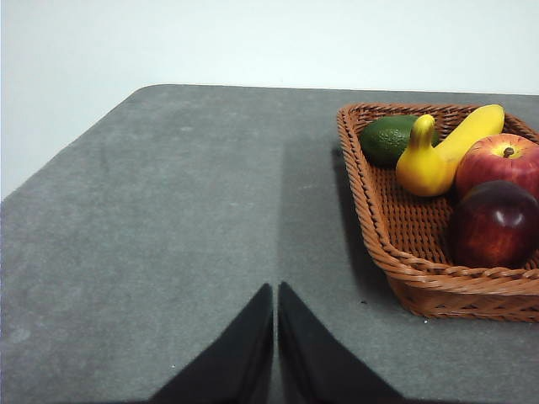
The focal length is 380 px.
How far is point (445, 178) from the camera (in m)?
0.338
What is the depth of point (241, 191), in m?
0.398
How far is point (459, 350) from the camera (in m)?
0.242
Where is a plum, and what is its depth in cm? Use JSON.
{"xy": [493, 223], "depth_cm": 25.0}
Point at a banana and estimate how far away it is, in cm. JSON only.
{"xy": [472, 131], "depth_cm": 37.6}
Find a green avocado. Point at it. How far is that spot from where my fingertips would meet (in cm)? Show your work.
Where the fingertips would meet: at (278, 294), depth ≈ 12.3 cm
Green avocado: at (389, 138), depth ≈ 40.2 cm
Forward = object depth − fingertip depth = 40.2 − 12.3 = 27.9 cm
Right of the fingertips ≈ 11.8 cm
Down from the fingertips ≈ -9.7 cm
Straight-line distance = √(forward² + right² + down²) = √(27.9² + 11.8² + (-9.7)²) = 31.8 cm
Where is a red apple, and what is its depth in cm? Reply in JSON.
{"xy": [498, 161], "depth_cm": 30.8}
